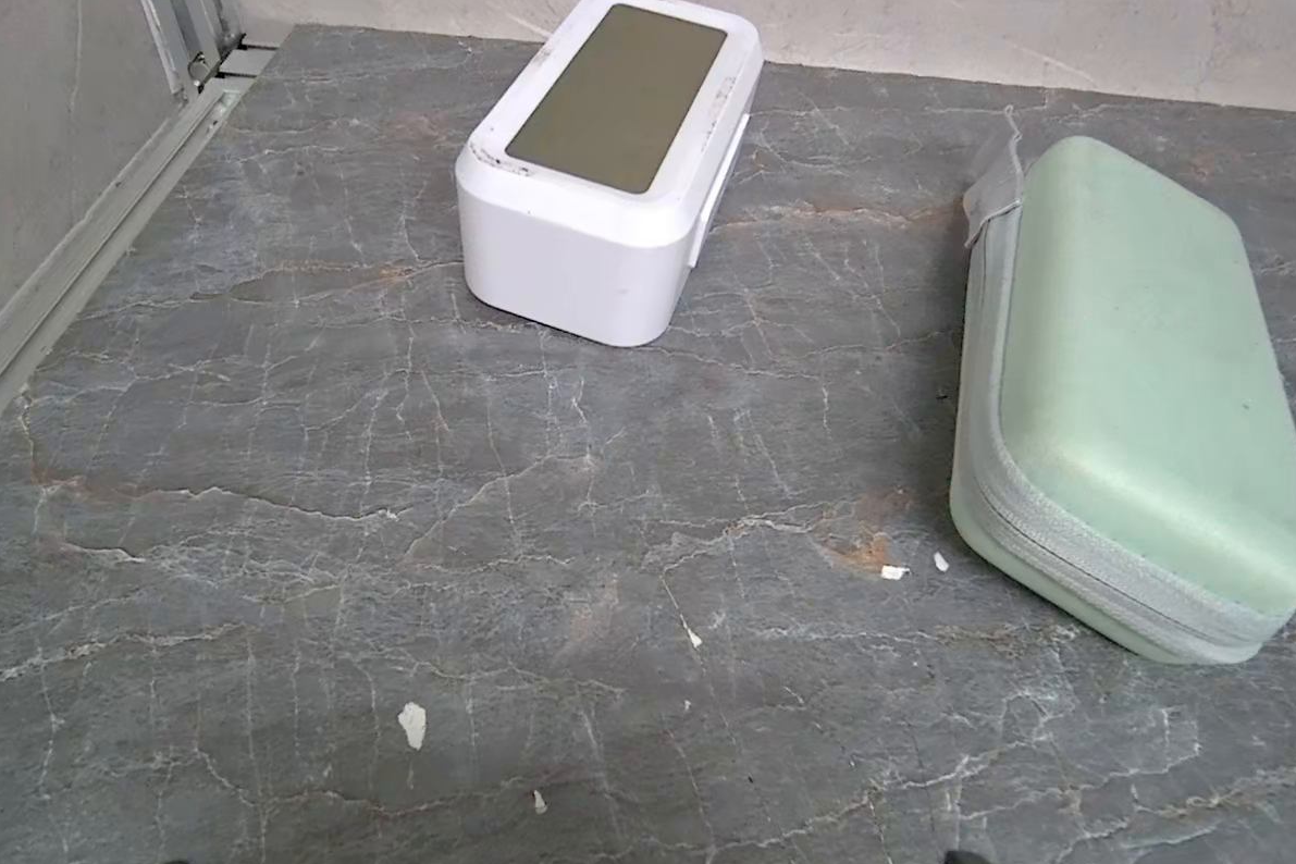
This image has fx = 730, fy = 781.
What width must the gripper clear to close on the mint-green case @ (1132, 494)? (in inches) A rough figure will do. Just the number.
3
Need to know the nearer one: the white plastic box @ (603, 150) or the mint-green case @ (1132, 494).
mint-green case
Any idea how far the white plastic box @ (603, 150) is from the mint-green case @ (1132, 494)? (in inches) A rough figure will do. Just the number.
6
